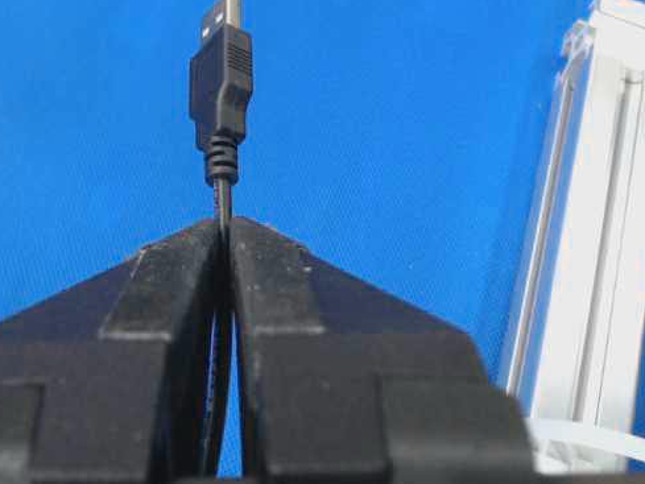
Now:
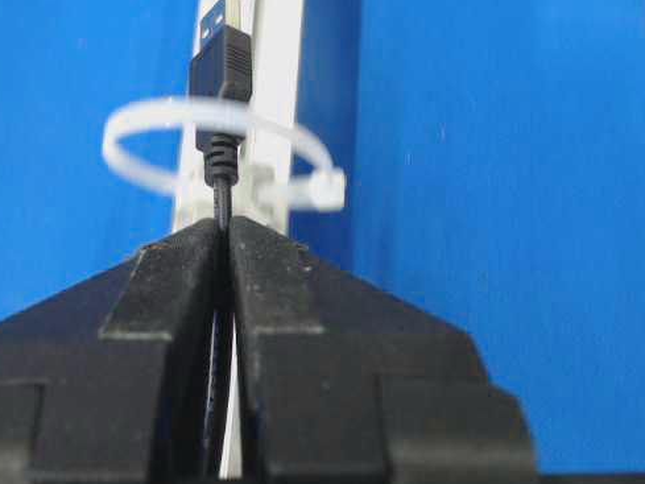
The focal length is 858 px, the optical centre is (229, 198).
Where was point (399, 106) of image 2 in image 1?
out of view
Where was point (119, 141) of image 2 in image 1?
hidden
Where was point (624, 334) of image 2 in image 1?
out of view
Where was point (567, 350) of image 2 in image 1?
out of view
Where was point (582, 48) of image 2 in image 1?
out of view
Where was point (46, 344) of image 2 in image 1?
on the gripper
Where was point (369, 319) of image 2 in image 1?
on the gripper
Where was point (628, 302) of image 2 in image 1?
out of view
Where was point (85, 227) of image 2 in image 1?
hidden
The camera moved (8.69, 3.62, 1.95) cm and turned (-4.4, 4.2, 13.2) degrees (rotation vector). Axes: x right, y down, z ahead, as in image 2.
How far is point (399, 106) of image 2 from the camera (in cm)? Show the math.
Match in image 1: out of view, so can't triangulate
Depth by eye ~ 26.7 cm
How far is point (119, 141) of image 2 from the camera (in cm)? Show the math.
Match in image 1: hidden, so can't triangulate
Depth by eye ~ 25.3 cm
